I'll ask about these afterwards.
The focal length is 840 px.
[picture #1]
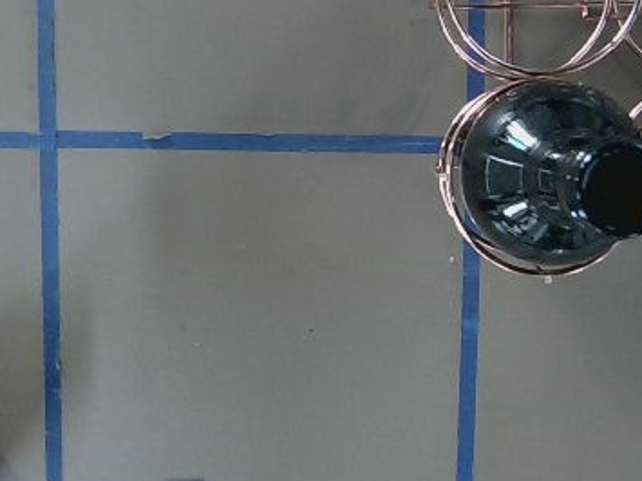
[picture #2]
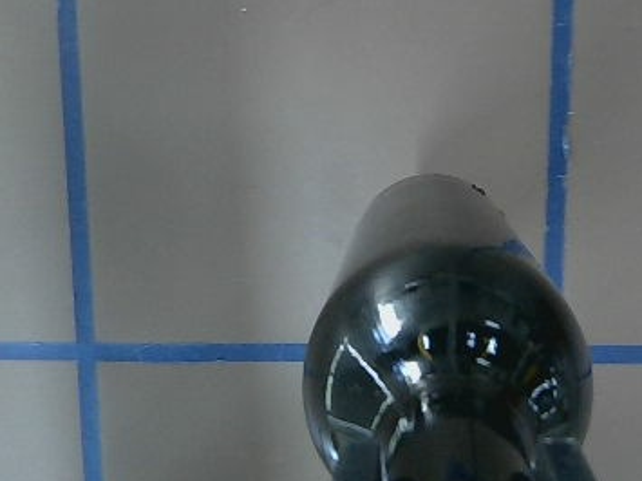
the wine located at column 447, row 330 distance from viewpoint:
7.4 in
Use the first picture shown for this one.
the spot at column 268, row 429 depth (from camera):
20.2 in
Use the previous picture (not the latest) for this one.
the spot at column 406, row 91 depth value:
18.5 in
